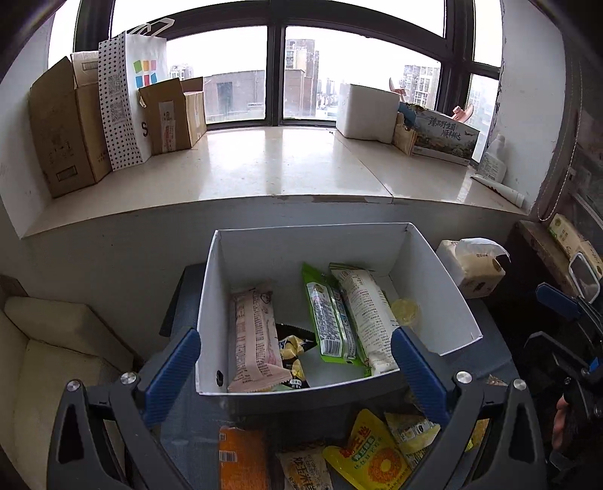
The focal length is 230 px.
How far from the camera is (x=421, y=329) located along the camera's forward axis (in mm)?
302

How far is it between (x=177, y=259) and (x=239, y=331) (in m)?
0.215

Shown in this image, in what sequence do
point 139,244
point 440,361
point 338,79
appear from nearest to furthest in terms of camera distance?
1. point 440,361
2. point 139,244
3. point 338,79

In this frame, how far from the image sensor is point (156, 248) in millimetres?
367

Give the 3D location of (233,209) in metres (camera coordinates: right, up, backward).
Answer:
(-0.099, 0.080, -0.343)

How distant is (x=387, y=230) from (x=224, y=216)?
25.2cm

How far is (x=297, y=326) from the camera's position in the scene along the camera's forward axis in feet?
1.064

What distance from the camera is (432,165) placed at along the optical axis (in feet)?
1.796

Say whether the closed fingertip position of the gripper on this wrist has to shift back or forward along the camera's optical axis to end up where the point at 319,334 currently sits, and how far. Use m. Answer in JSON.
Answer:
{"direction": "forward", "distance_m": 0.132}

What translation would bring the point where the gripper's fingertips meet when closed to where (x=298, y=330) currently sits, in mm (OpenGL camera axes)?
(2, -54, -158)

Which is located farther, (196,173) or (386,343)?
(196,173)

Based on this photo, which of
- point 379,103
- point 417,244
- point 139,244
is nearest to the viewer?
point 417,244

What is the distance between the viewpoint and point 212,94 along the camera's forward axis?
0.630 m

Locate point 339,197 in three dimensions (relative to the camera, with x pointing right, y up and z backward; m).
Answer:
(0.067, 0.101, -0.354)

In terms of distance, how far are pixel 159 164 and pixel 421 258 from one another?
590mm

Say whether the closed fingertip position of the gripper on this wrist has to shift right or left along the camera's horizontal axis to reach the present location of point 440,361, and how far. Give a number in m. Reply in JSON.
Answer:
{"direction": "right", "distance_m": 0.058}

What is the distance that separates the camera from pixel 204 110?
624mm

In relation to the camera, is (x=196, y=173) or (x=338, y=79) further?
(x=338, y=79)

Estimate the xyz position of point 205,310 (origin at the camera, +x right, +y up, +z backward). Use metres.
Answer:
(-0.091, -0.049, -0.212)

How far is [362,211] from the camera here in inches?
14.72

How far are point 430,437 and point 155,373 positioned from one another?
0.261 meters

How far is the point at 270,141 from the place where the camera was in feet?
1.858

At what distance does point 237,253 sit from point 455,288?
292 mm

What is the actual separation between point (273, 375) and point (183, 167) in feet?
1.472

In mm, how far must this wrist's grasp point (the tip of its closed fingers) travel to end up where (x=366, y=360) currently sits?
172

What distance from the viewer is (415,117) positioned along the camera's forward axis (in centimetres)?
51.6

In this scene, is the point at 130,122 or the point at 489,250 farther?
the point at 130,122
